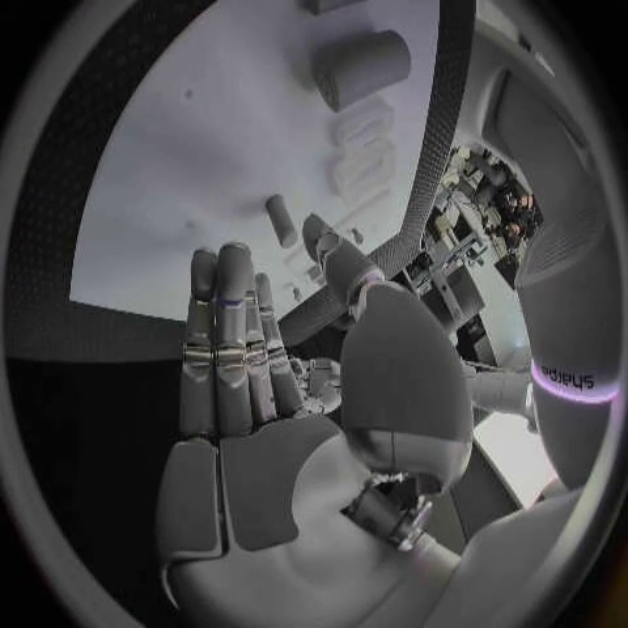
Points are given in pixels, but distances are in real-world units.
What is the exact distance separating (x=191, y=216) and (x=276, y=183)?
0.076 metres

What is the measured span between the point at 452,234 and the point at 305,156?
1697 millimetres

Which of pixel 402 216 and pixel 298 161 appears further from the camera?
pixel 402 216

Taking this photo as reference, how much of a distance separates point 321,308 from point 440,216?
1.263 meters

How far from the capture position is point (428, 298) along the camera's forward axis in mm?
1085

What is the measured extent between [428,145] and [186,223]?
30.0cm

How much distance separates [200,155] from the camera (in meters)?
0.085

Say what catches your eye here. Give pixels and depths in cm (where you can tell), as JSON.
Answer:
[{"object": "peg", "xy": [281, 220], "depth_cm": 13.2}, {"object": "board", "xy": [170, 172], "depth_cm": 8.0}, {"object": "grey cylinder", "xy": [365, 67]}]

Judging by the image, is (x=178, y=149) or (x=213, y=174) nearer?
(x=178, y=149)

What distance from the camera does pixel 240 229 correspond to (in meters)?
0.158

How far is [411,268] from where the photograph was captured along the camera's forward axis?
1479mm

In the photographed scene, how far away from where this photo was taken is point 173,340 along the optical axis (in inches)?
9.69

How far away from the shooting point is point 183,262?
5.65 inches

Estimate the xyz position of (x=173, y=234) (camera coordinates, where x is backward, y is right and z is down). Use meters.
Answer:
(-0.115, -0.116, -0.052)

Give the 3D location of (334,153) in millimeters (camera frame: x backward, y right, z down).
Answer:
(-141, 22, -120)

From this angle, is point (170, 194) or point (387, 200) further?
point (387, 200)

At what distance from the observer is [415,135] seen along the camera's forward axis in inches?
5.88

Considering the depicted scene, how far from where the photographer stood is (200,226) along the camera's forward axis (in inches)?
5.02
